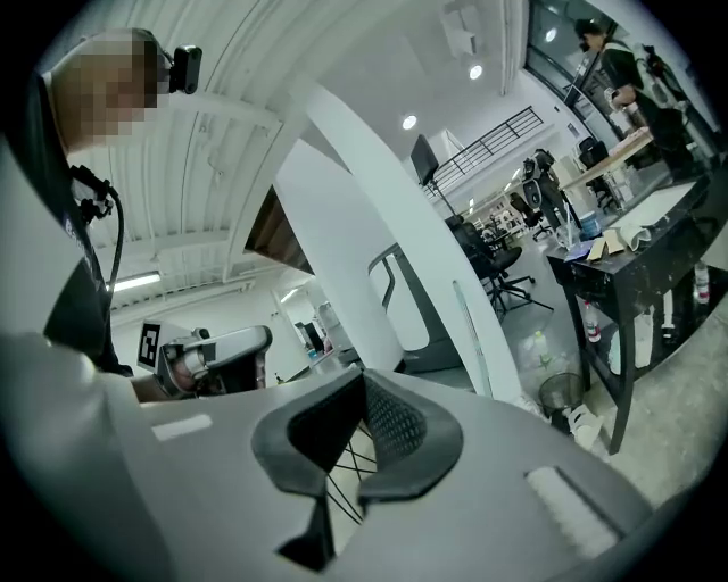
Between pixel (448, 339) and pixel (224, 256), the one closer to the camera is pixel (448, 339).
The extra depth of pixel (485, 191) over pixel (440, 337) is 4.0 meters.
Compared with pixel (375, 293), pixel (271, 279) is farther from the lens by 2.2 meters.
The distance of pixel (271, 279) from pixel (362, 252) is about 3.0 meters.
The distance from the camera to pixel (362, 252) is 2.0 meters.
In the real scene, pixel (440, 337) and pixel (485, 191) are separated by 6.7 meters, point to point.
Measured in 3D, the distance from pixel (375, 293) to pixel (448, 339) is 0.9 meters.
